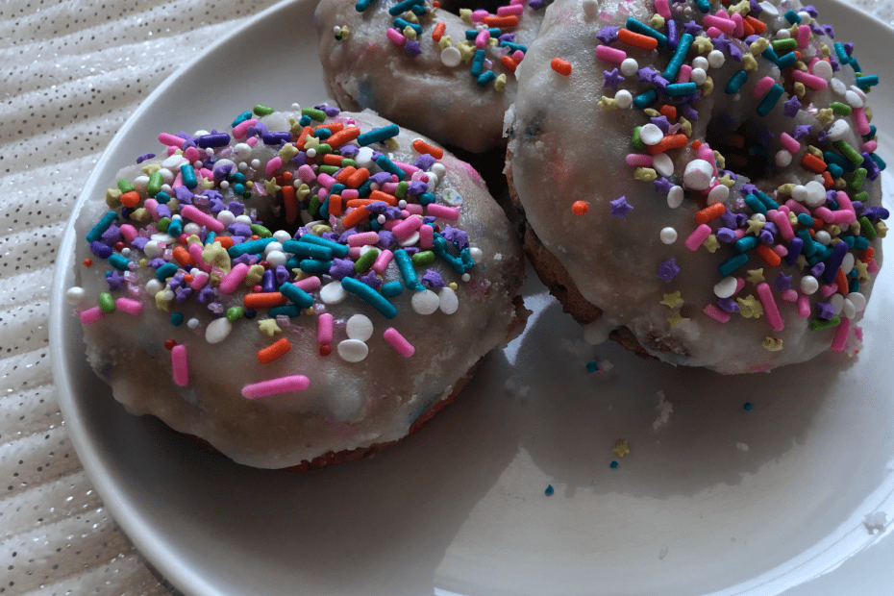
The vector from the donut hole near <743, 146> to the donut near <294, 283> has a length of 9 cm.
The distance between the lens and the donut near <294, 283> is 17 cm.
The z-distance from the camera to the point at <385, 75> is 21 cm.
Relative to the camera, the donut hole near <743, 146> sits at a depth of 19 cm.
